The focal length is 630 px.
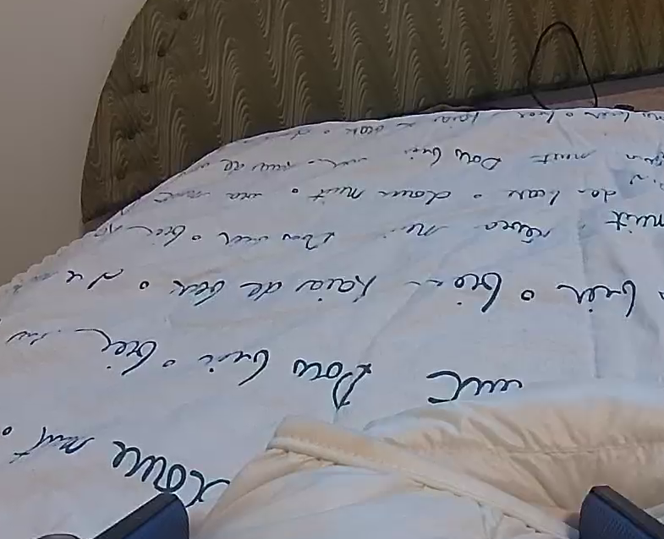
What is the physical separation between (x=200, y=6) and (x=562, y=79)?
0.53 metres

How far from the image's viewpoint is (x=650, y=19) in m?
0.92

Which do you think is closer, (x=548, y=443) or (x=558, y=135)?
(x=548, y=443)

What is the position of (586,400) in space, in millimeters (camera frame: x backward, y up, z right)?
(-138, -30, 60)

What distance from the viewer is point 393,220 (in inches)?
14.42

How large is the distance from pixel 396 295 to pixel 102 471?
14.7 centimetres

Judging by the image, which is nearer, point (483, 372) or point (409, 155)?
point (483, 372)

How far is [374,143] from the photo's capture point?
506 millimetres

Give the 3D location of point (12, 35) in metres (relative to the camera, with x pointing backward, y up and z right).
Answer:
(-0.668, 0.294, -0.390)

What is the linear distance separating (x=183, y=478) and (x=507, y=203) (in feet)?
0.81

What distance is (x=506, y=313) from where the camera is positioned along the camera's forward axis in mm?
250

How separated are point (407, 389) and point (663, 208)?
200 millimetres

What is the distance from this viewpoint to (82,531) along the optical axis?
6.84 inches

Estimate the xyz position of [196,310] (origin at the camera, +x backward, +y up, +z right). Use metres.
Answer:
(-0.307, -0.019, -0.067)

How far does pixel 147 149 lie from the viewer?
0.73m

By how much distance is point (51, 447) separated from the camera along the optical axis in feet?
0.70

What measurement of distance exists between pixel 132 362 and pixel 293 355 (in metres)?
0.07

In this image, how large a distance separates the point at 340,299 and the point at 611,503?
18.7 centimetres

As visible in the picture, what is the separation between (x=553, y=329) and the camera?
0.23m

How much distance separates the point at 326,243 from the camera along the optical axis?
1.153 ft

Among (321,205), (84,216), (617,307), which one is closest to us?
(617,307)

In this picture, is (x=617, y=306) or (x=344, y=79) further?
(x=344, y=79)

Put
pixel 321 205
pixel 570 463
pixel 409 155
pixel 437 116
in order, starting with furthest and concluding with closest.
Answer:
pixel 437 116 → pixel 409 155 → pixel 321 205 → pixel 570 463
